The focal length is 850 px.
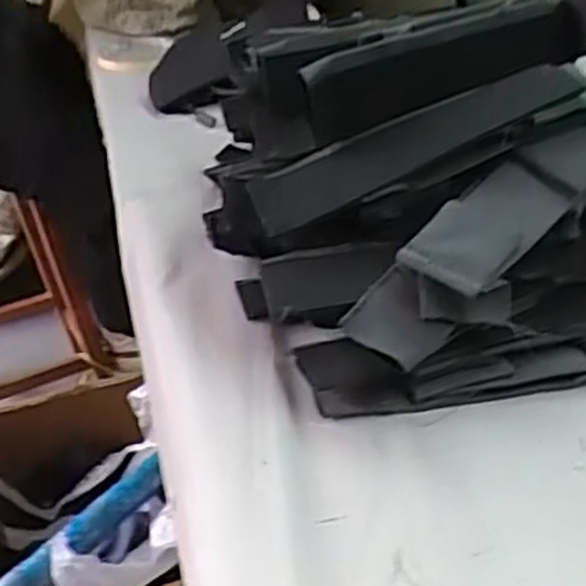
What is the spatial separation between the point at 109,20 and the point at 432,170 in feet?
2.25

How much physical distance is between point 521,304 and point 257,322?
0.496ft

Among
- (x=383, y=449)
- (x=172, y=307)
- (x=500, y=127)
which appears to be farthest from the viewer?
(x=172, y=307)

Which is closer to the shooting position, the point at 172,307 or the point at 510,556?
the point at 510,556

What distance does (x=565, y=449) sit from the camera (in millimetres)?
408

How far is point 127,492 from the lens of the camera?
0.99 m

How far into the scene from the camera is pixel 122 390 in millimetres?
1223

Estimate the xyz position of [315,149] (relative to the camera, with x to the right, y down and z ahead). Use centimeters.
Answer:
(1.3, -8.1, 48.5)

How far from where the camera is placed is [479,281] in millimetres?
406

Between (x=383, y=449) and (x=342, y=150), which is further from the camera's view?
(x=342, y=150)

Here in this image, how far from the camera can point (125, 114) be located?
871 millimetres

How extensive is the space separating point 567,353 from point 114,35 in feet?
2.55

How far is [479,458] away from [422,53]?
0.773 ft

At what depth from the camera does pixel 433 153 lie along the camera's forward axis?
1.527 ft

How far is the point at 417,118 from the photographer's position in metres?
0.49

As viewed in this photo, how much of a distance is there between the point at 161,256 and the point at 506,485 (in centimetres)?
29.1

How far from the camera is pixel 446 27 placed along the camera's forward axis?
0.51 metres

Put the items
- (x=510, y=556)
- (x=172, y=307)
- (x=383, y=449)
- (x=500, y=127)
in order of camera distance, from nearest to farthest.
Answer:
(x=510, y=556) → (x=383, y=449) → (x=500, y=127) → (x=172, y=307)

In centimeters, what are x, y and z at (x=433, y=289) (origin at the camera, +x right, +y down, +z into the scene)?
(7.2, -0.2, 43.0)

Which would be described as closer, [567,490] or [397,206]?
[567,490]

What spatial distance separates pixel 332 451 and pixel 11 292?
146.1 centimetres

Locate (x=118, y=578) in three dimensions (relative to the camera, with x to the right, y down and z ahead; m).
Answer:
(-0.181, 0.296, 0.869)

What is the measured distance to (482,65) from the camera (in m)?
0.50
